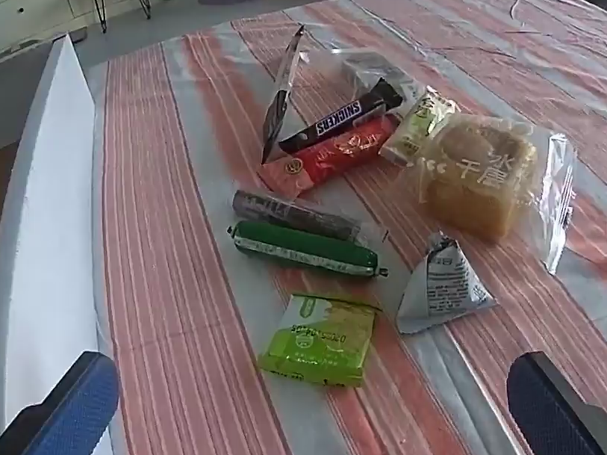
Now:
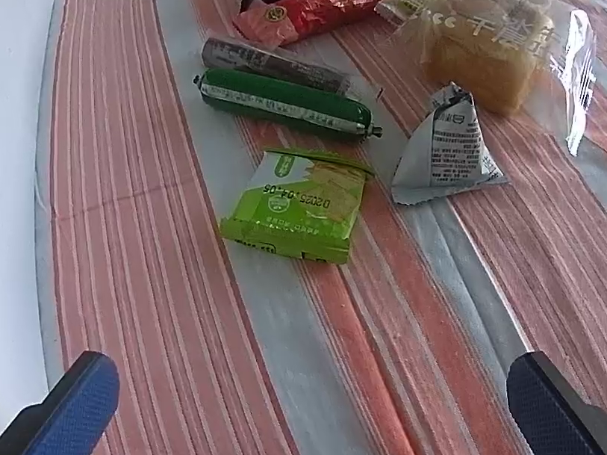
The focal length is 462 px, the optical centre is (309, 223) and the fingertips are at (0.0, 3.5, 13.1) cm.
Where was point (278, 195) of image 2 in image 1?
[303, 333]
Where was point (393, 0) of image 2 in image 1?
[395, 141]
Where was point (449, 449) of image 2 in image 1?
out of view
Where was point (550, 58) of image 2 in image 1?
[528, 192]
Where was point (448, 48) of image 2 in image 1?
[441, 189]
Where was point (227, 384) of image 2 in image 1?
out of view
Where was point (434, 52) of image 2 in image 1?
[430, 194]
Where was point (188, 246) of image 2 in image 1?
[231, 375]
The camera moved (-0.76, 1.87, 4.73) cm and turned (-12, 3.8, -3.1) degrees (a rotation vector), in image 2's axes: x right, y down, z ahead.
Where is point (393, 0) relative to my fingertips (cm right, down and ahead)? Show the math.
Same point in image 1: (395, 141)
Lens distortion: too large to triangulate
Estimated depth ≈ 26.7 cm
Right of the camera ≈ 5.4 cm
Down from the camera ≈ -14.2 cm
From the fingertips = (right, down, depth) − fingertips = (5.4, -14.2, 26.7) − (0.0, 3.5, 13.1) = (5.4, -17.7, 13.6) cm
Between the fingers? no
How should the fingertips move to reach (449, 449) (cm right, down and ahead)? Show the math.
Same point in image 1: out of view, so can't triangulate
Estimated depth ≈ 14.9 cm
Right of the camera ≈ 5.1 cm
Down from the camera ≈ 8.3 cm
From the fingertips = (right, down, depth) − fingertips = (5.1, 8.3, 14.9) − (0.0, 3.5, 13.1) = (5.1, 4.8, 1.8) cm
Between the fingers? no
